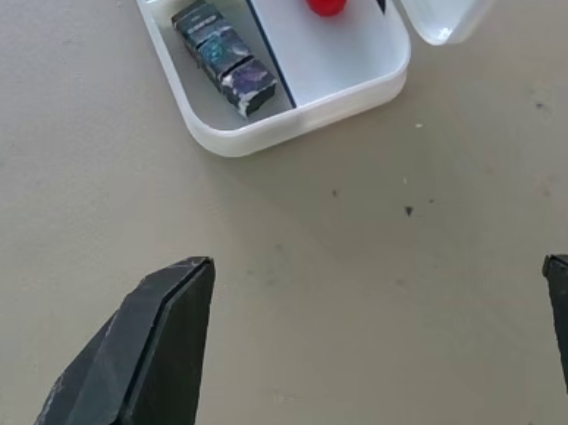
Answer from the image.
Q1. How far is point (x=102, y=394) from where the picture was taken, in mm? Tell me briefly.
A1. Close to 79 millimetres.

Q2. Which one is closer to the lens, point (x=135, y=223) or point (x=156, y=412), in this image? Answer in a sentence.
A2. It looks like point (x=156, y=412) is nearer.

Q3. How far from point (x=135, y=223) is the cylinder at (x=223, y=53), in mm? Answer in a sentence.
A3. They're about 69 millimetres apart.

